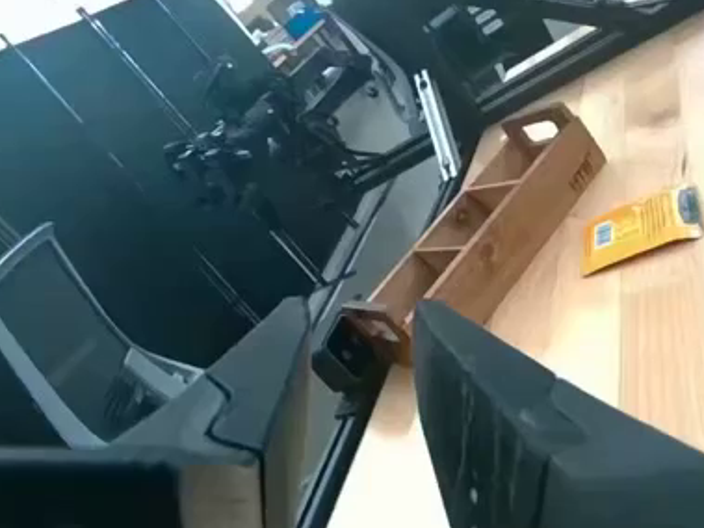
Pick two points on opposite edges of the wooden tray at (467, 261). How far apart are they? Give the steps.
Physical size: about 25.1 cm
Edge pixels: (379, 354), (580, 122)
Size in pixels = sqrt((580 - 379)^2 + (354 - 122)^2) = 307 px
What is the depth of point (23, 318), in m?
1.292
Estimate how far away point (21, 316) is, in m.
1.290
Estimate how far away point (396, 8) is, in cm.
73.5
